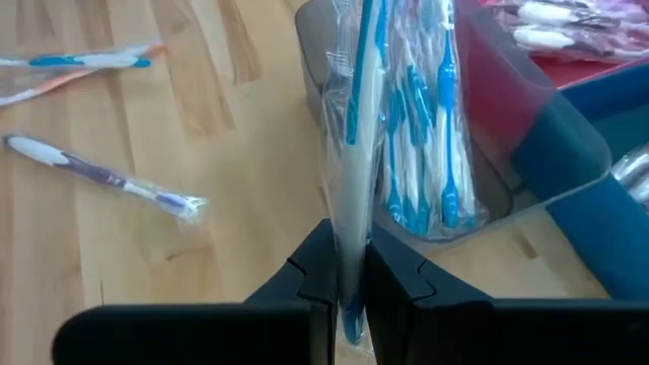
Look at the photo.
- the point at [517, 64] camera depth: 0.229 m
- depth of the point at [222, 65]: 0.320 m
- the point at [277, 163] depth value: 0.271 m
- depth reading for the point at [306, 102]: 0.301 m
